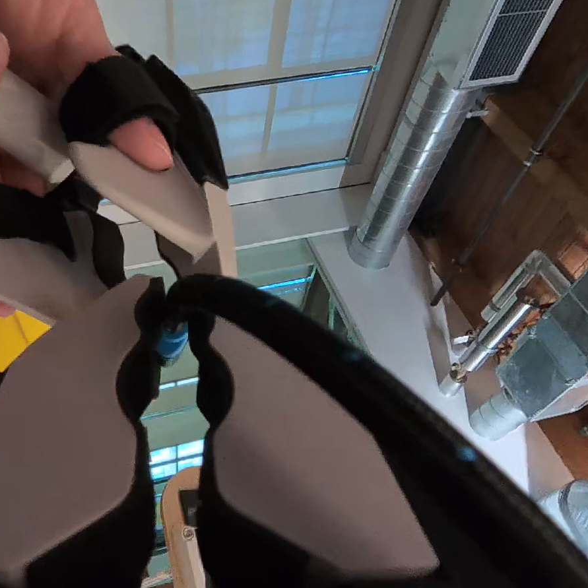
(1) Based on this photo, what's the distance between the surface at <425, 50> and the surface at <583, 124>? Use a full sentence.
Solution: The distance of the surface at <425, 50> from the surface at <583, 124> is about 3.3 ft.
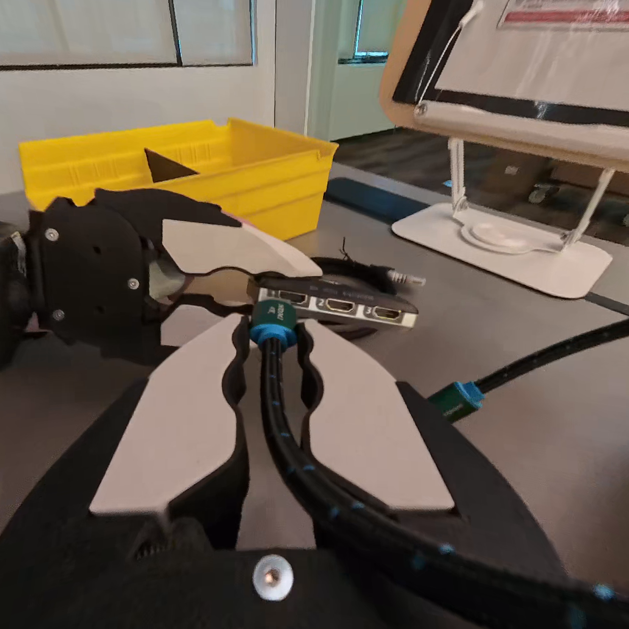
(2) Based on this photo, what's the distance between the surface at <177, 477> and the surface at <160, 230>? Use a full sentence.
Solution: The distance of the surface at <177, 477> from the surface at <160, 230> is about 0.5 ft.
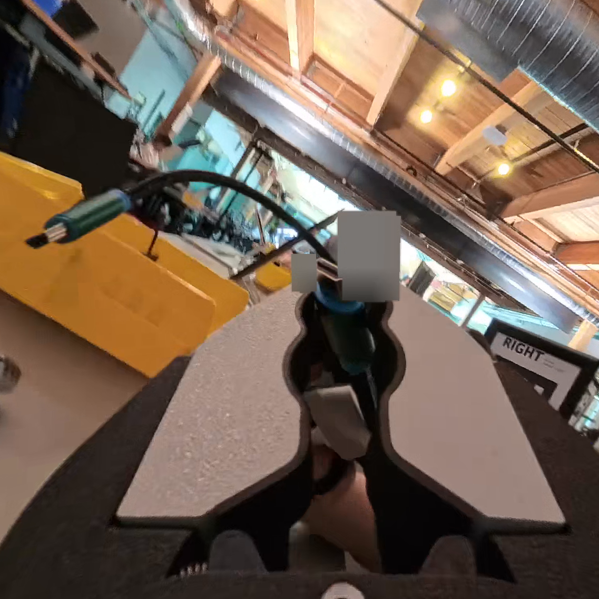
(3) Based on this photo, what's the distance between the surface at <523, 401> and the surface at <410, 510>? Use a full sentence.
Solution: The distance of the surface at <523, 401> from the surface at <410, 510> is about 0.1 ft.
